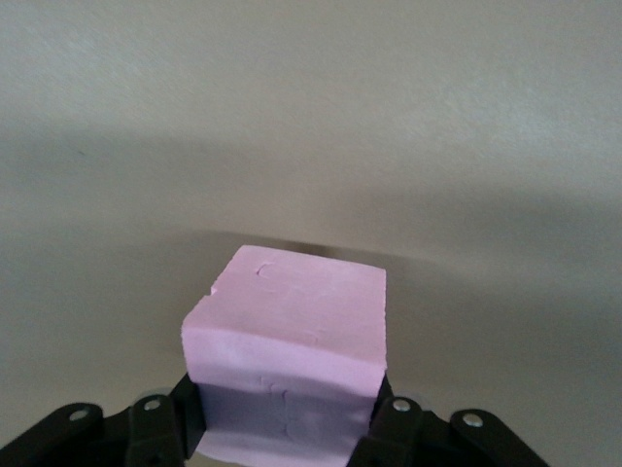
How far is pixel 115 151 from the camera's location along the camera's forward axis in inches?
7.66

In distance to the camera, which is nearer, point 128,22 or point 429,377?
point 128,22

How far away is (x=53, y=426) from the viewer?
10.1 centimetres

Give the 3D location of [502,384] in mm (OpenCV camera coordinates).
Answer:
(117, 91, 231)

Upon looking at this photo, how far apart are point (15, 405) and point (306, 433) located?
21.6 cm

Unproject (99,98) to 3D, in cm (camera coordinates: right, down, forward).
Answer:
(-10.8, -7.0, 18.8)

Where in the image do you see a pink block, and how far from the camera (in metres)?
(292, 337), 0.111 metres

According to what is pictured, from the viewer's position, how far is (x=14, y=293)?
21.3cm

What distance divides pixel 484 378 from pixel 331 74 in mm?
198

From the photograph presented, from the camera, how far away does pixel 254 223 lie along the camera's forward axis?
205 mm

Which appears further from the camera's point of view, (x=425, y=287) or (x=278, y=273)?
(x=425, y=287)

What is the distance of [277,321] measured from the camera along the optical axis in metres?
0.117

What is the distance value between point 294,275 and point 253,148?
0.083 meters

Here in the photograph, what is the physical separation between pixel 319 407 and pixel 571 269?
0.585 ft

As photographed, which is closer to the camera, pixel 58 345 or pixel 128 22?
pixel 128 22

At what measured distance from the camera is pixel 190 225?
0.670 ft

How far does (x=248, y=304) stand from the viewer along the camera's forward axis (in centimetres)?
12.4

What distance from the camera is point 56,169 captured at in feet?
0.644
